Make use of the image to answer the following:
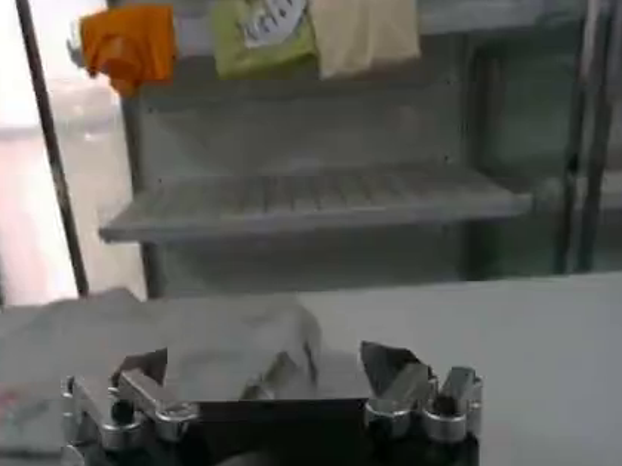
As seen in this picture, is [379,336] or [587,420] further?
[379,336]

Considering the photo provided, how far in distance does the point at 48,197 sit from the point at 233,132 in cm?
75.5

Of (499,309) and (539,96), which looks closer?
(499,309)

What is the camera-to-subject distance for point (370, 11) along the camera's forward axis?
3.078ft

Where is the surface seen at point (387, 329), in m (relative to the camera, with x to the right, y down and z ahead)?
(0.065, 0.084, 0.433)

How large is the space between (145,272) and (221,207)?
1.507 feet

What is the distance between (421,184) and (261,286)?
0.56 meters

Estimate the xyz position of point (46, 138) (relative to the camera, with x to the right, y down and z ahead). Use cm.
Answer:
(-48.8, -17.6, 86.1)

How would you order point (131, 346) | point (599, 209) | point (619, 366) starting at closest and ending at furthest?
point (619, 366) < point (131, 346) < point (599, 209)

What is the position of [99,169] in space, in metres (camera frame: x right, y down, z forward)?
(-0.700, -0.212, 1.565)

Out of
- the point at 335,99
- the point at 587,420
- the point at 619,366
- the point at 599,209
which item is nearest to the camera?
the point at 587,420

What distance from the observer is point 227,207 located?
1099 mm

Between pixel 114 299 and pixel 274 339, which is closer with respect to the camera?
pixel 274 339

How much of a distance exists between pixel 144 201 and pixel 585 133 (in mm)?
931

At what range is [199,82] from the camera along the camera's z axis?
1.29 meters

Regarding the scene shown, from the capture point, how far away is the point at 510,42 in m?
1.17

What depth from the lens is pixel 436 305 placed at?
47.1cm

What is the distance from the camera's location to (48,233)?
1.64 m

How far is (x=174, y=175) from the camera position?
1.36m

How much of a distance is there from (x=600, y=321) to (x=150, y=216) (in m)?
0.88

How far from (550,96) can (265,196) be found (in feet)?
2.22

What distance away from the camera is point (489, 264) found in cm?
140.5

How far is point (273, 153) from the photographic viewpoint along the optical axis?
1.36m
